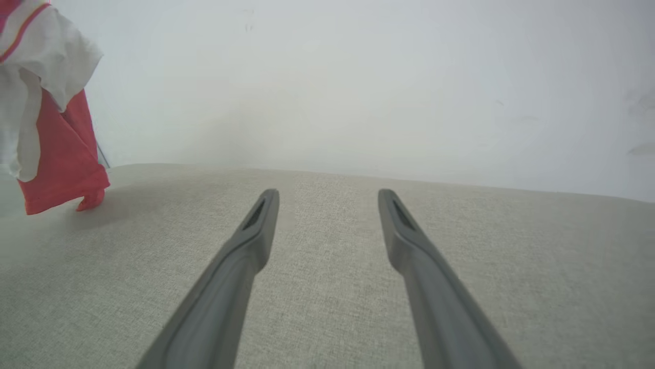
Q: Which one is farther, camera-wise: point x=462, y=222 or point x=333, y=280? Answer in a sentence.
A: Point x=462, y=222 is further.
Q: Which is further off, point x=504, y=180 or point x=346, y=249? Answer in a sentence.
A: I'd go with point x=504, y=180.
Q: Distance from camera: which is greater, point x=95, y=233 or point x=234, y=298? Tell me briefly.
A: Farther: point x=95, y=233
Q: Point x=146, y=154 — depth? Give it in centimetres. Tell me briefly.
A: 80.0 cm from the camera.
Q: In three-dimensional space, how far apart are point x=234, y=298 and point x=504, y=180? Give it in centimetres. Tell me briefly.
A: Roughly 59.1 cm in a straight line.
